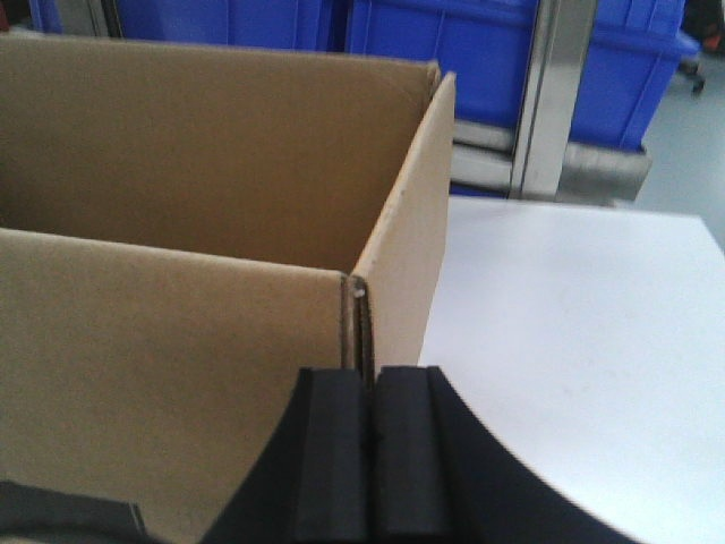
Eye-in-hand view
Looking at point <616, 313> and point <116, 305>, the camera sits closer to point <116, 305>.
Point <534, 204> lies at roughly 78.0cm from the camera.
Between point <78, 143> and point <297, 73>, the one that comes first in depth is point <297, 73>.
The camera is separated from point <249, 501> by 7.4cm.
